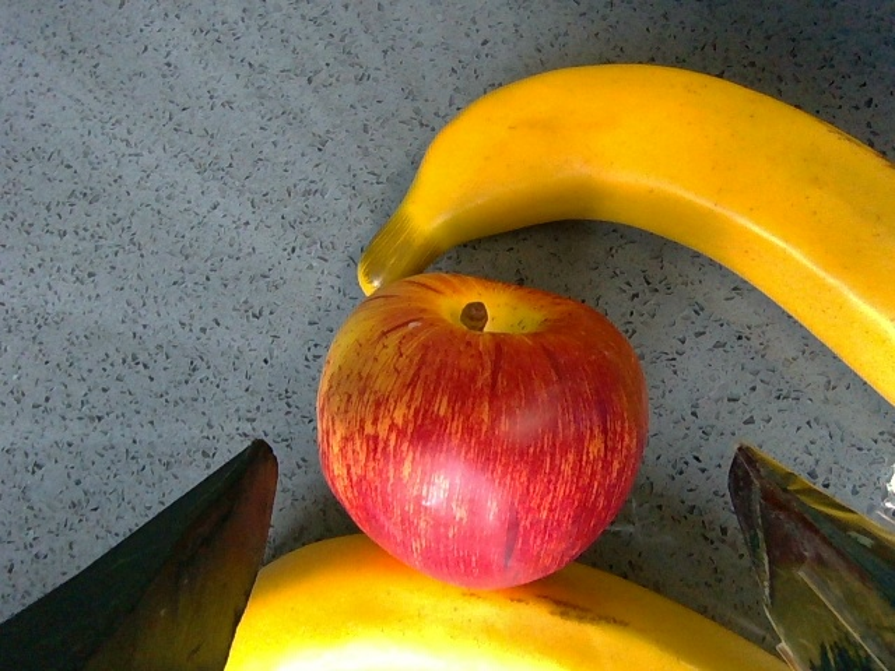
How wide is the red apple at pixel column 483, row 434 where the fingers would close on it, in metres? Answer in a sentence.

The true width of the red apple at pixel column 483, row 434 is 0.07 metres.

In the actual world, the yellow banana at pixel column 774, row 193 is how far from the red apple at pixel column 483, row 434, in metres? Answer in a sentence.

As the crow flies, the yellow banana at pixel column 774, row 193 to the red apple at pixel column 483, row 434 is 0.10 metres.

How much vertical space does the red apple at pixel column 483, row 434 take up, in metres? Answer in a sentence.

The red apple at pixel column 483, row 434 rises 0.08 metres from the counter.

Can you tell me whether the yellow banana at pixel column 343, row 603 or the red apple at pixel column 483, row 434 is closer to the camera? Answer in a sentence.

Between the yellow banana at pixel column 343, row 603 and the red apple at pixel column 483, row 434, the one that comes first in depth is the red apple.

